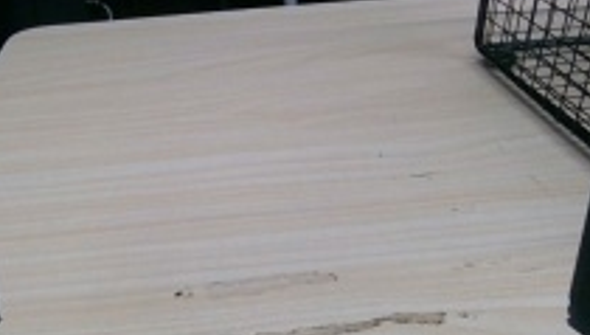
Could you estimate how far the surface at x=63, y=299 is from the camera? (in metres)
0.208 m.
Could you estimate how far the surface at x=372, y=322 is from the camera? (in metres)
0.202 m.
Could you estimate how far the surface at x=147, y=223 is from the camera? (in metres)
0.247 m.
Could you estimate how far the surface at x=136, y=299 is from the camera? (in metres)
0.208 m.
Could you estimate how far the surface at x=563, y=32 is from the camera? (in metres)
0.400 m.
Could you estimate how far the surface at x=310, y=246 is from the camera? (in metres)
0.234 m.
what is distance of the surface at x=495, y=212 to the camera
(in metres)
0.254 m.
